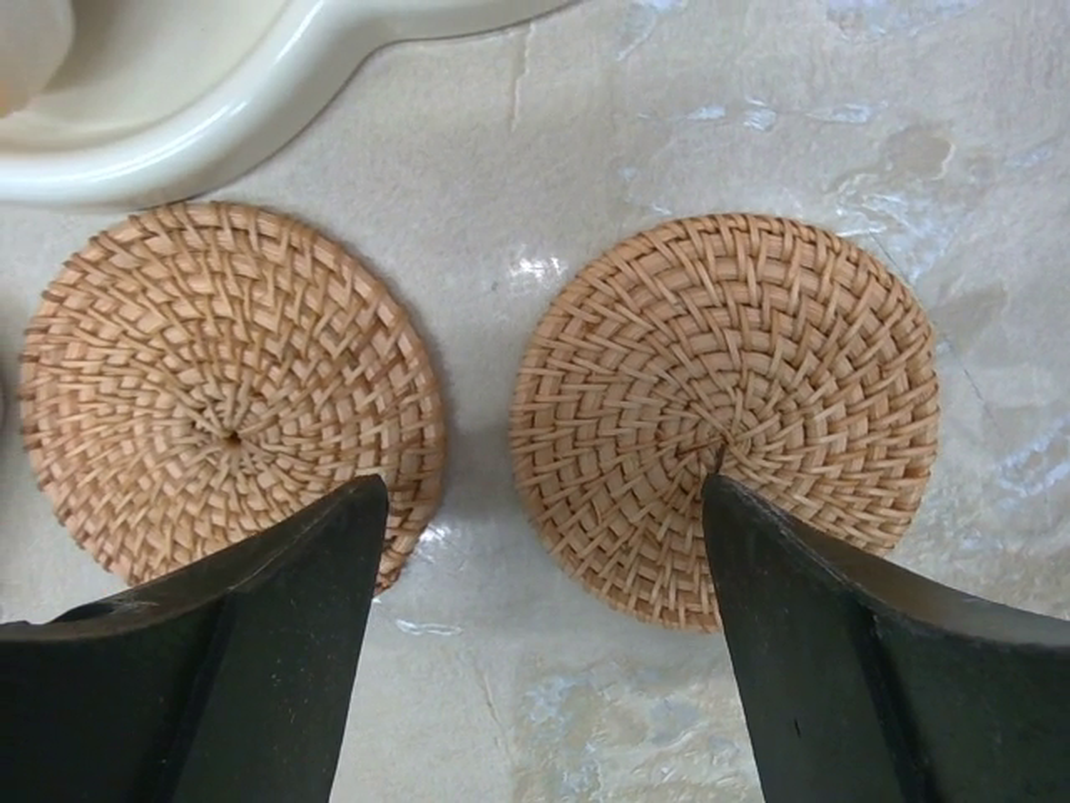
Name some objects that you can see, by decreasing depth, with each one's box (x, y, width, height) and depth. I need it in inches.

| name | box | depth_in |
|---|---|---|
| round woven rattan coaster | [20, 204, 425, 387] | 6.1 |
| round woven rattan coaster | [510, 214, 428, 417] | 5.7 |
| white ceramic tray | [0, 0, 570, 209] | 5.4 |

